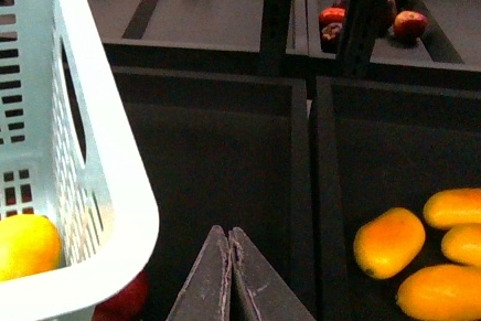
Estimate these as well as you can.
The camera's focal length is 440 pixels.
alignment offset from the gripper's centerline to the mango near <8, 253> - 5.1 in left; 5.5 in down
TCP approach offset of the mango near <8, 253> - 5.6 in
